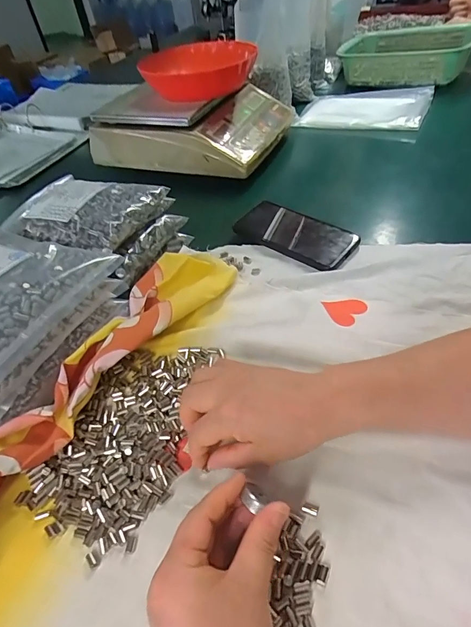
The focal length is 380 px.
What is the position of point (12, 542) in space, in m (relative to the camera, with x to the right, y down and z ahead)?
(-0.169, 0.173, 0.287)

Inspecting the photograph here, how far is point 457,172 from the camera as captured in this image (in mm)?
592

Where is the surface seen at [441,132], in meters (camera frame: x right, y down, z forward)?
(0.386, -0.339, 0.713)

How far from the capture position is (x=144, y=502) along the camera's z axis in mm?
297

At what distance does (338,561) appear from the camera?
254 millimetres

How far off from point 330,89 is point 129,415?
3.285 feet

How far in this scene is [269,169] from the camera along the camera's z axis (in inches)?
28.78

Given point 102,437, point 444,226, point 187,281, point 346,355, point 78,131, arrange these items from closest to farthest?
1. point 102,437
2. point 346,355
3. point 187,281
4. point 444,226
5. point 78,131

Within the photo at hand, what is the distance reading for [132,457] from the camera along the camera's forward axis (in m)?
0.322

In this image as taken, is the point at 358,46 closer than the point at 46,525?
No

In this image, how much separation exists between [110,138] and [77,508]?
0.609 meters

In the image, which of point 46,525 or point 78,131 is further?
point 78,131

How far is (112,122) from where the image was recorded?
25.78 inches

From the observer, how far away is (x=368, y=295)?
42.3 cm

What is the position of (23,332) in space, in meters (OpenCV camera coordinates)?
(-0.179, 0.016, 0.323)

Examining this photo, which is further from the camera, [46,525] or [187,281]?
[187,281]

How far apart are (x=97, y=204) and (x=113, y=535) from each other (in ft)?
1.126

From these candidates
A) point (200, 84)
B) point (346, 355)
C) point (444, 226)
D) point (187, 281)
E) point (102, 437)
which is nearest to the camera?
point (102, 437)

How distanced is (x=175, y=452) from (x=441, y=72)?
3.097 feet

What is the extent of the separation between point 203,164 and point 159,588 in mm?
590

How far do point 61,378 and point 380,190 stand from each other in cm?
53.6

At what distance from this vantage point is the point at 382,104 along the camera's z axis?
0.798 meters

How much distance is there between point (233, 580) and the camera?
20.6 cm
